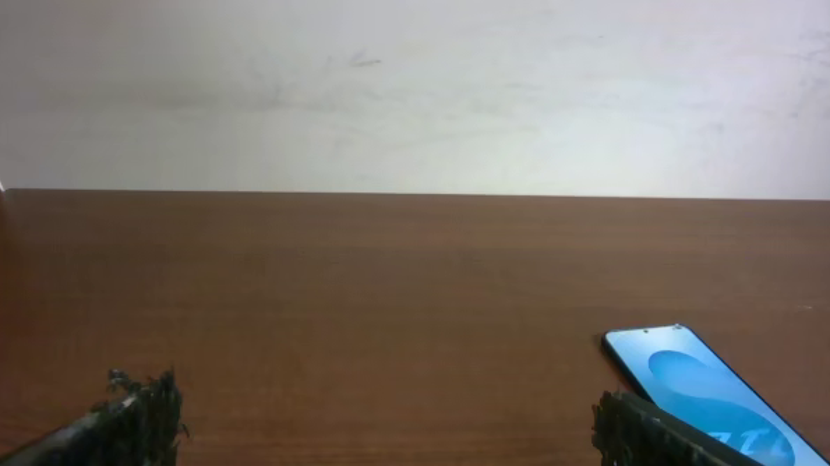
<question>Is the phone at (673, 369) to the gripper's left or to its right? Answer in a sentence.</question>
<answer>From the hand's current position, the phone at (673, 369) is to the right.</answer>
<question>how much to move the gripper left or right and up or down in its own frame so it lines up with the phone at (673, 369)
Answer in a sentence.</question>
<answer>Move the gripper 20.6 centimeters to the right and 15.4 centimeters down.</answer>
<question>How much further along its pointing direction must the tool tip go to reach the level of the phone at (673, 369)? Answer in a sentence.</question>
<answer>Ignoring sideways offset, the phone at (673, 369) is ahead of the fingertips along the gripper's pointing direction by 19.3 centimeters.</answer>
